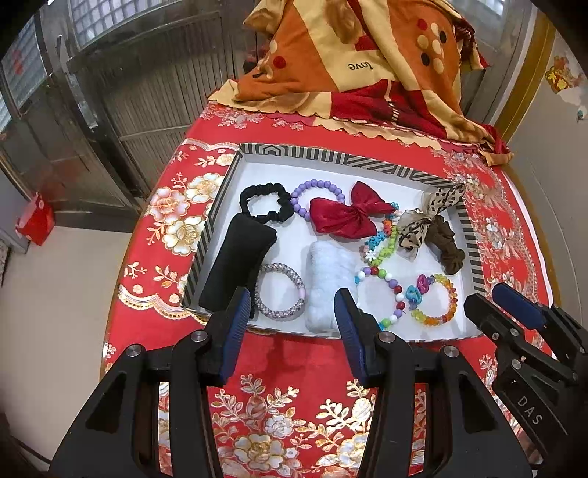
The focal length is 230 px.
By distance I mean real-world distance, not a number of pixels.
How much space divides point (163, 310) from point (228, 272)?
9.7 centimetres

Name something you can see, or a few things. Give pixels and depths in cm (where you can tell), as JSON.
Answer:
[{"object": "brown scrunchie", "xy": [447, 246], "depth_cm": 23.4}, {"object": "silver braided bracelet", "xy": [281, 296]}, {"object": "tray", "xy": [221, 191], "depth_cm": 25.1}, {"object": "red bow", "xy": [346, 213], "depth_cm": 25.8}, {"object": "red floral worktop", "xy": [287, 405], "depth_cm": 17.7}, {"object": "mixed-colour round-bead bracelet", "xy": [382, 291]}]

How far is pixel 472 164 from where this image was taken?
0.37m

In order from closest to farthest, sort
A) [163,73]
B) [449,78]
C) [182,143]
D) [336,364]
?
[336,364], [182,143], [449,78], [163,73]

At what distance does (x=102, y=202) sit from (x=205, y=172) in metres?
1.36

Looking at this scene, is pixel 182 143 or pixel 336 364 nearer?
pixel 336 364

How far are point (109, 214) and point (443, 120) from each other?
1837 mm

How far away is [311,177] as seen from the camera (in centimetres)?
30.6

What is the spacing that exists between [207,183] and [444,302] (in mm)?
353

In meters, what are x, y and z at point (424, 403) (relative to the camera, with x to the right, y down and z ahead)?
(0.148, 0.180, 0.170)

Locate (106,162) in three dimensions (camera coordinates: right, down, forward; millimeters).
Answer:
(-913, -387, 795)

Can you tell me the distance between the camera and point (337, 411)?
0.566 ft

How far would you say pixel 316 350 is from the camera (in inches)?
8.04

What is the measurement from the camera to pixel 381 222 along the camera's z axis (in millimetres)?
275

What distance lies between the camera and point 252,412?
17.1 cm

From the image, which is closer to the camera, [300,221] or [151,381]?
[151,381]

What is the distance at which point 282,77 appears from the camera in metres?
0.39

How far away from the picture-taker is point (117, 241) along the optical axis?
45.67 inches
